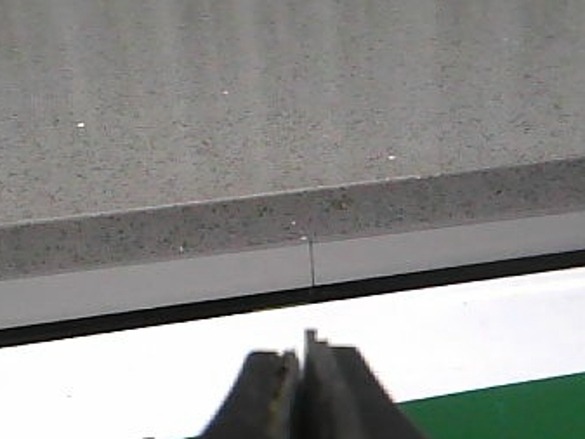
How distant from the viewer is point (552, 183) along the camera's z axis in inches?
23.28

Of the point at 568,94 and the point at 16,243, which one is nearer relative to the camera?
the point at 16,243

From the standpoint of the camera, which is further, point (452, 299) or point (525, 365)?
point (452, 299)

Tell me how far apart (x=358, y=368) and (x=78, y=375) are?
49.3cm

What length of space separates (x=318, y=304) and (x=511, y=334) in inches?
5.37

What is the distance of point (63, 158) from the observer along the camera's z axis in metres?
0.64

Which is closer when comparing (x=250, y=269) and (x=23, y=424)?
(x=23, y=424)

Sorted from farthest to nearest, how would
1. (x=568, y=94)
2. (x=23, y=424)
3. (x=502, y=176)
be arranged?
(x=568, y=94)
(x=502, y=176)
(x=23, y=424)

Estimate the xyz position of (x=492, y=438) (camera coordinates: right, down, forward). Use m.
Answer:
(0.093, 0.102, 0.400)

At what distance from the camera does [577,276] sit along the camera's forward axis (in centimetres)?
62.6

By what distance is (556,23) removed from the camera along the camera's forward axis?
2.722ft

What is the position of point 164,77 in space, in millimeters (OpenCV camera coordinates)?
(-117, -130, 776)

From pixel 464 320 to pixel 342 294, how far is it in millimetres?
91

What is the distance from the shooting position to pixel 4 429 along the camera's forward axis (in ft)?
1.74

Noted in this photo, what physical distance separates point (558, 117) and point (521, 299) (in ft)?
0.47

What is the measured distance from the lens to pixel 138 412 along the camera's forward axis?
53.5 cm

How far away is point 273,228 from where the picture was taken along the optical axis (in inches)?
22.98

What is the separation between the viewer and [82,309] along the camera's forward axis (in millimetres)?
606

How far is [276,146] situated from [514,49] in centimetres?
27.6

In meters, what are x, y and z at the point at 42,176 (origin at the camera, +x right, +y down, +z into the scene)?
(-0.180, -0.031, 0.616)

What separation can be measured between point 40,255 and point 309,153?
20.0 cm

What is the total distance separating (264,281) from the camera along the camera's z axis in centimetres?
61.4

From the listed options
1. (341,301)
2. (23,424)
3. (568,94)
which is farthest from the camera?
(568,94)
